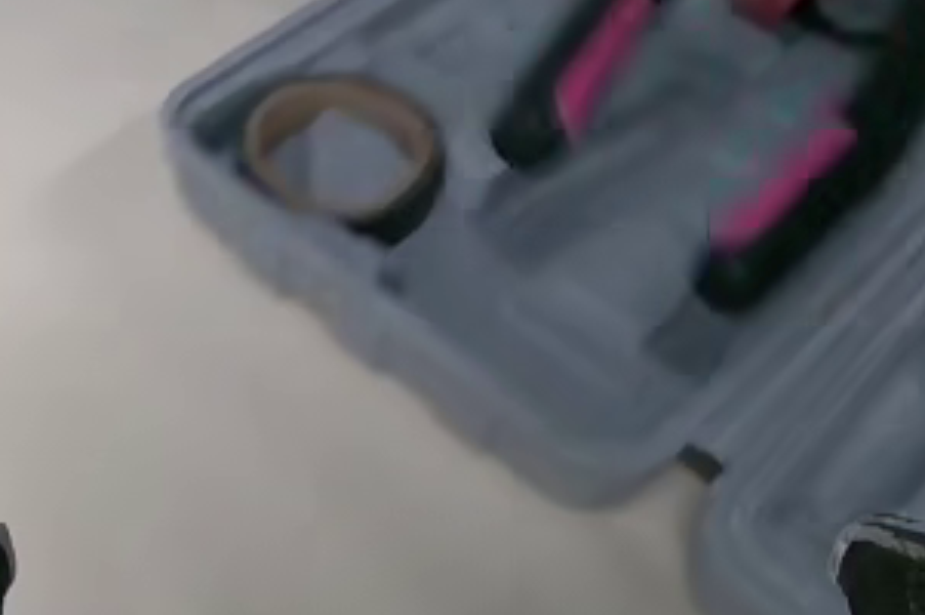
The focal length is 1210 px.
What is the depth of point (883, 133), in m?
0.184
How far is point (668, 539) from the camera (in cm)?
21.1
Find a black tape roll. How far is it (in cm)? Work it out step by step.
Pixel: (287, 112)
Endpoints: (249, 112), (442, 185)
Size in the image = √((442 - 249)² + (185 - 112)²) = 206 px
Physical size ≈ 4.2 cm
Distance = focal length · physical size / size in the image = 1210 · 4.2 / 206 = 24.7 cm
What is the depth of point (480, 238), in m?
0.239
